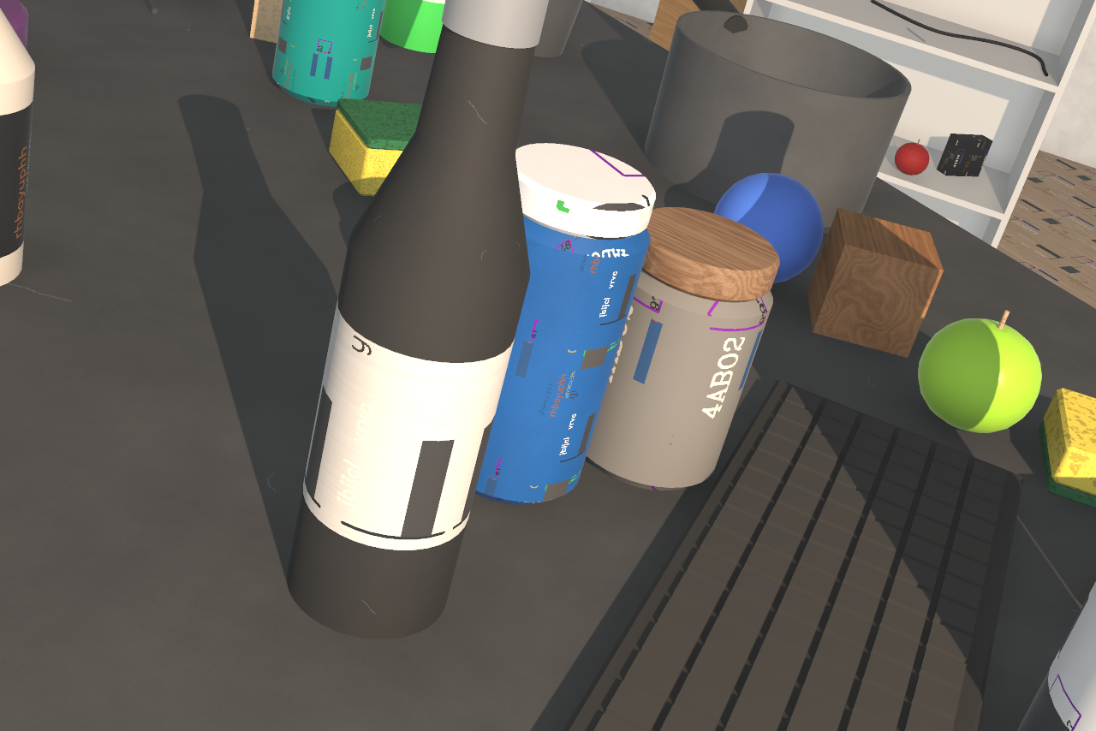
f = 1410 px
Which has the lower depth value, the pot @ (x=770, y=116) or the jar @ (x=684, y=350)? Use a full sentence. Looking at the pot @ (x=770, y=116) and the jar @ (x=684, y=350), the camera sits closer to the jar.
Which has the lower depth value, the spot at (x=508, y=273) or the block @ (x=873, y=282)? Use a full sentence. Looking at the spot at (x=508, y=273) and the block @ (x=873, y=282), the camera sits closer to the spot at (x=508, y=273).
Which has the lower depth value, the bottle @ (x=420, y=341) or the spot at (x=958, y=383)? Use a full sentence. Looking at the bottle @ (x=420, y=341) and the spot at (x=958, y=383), the camera sits closer to the bottle @ (x=420, y=341).
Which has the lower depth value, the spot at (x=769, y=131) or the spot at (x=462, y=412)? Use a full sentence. Looking at the spot at (x=769, y=131) and the spot at (x=462, y=412), the camera sits closer to the spot at (x=462, y=412).
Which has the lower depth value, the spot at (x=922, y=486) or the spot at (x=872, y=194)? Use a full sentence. Looking at the spot at (x=922, y=486) and the spot at (x=872, y=194), the camera sits closer to the spot at (x=922, y=486).
